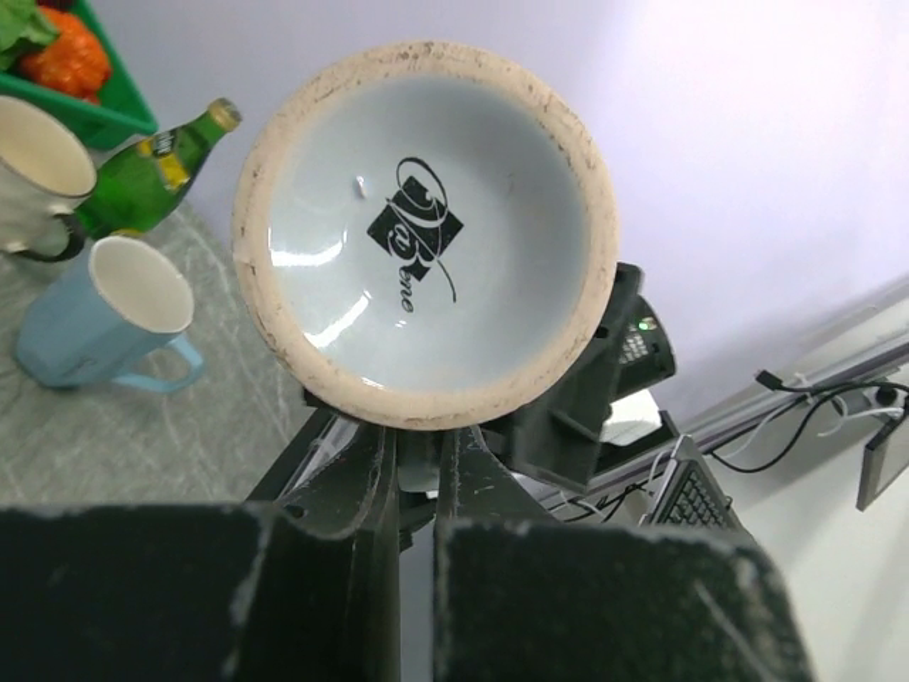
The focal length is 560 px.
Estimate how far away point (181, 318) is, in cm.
42.5
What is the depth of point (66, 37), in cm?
52.5
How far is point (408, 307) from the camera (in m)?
0.101
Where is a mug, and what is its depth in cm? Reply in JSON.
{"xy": [90, 304], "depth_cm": 36.8}
